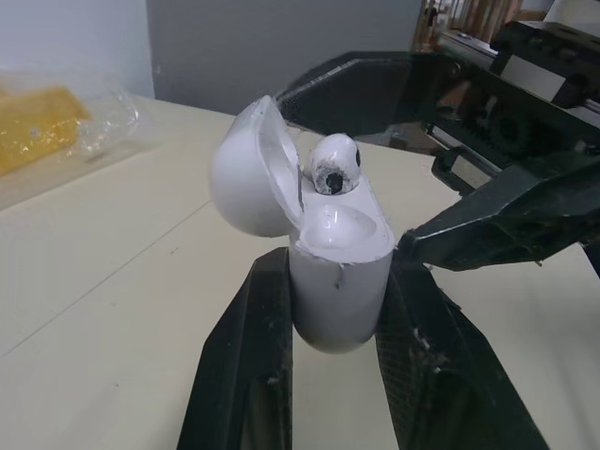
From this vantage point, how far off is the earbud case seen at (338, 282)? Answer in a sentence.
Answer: Along the camera's viewing axis, the earbud case seen at (338, 282) is 0.067 meters out.
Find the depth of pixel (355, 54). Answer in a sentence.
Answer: In camera coordinates, pixel (355, 54) has a depth of 0.108 meters.
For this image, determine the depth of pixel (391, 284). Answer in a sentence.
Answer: Pixel (391, 284) is at a depth of 0.073 meters.
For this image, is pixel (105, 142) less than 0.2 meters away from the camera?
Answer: no
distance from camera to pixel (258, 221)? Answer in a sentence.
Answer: The camera's distance to pixel (258, 221) comes out to 0.073 meters.
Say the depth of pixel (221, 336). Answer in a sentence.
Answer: The image puts pixel (221, 336) at a depth of 0.064 meters.
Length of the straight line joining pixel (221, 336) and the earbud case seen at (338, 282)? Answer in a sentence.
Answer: The segment joining pixel (221, 336) and the earbud case seen at (338, 282) has a length of 0.022 meters.
